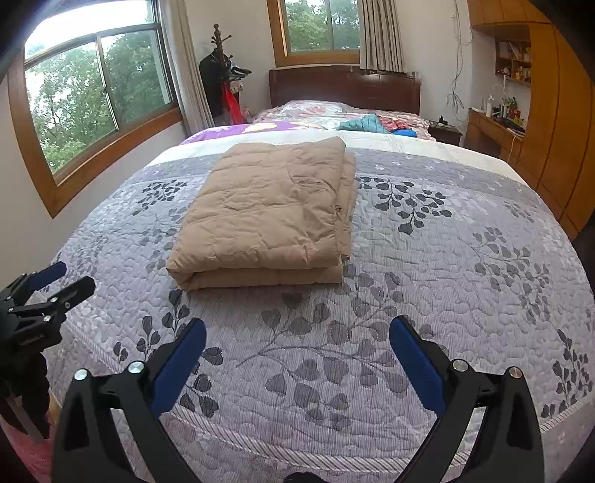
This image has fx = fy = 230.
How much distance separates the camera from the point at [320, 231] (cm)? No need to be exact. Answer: That's 23 cm.
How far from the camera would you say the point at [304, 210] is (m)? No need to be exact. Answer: Its depth is about 0.26 m.
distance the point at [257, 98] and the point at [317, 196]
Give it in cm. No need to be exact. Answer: That's roughly 292 cm.
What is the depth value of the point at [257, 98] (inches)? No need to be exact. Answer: The camera is 95 in from the point at [257, 98].
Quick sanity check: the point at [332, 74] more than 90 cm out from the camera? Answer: Yes.
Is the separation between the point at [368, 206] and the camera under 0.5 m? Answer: Yes.
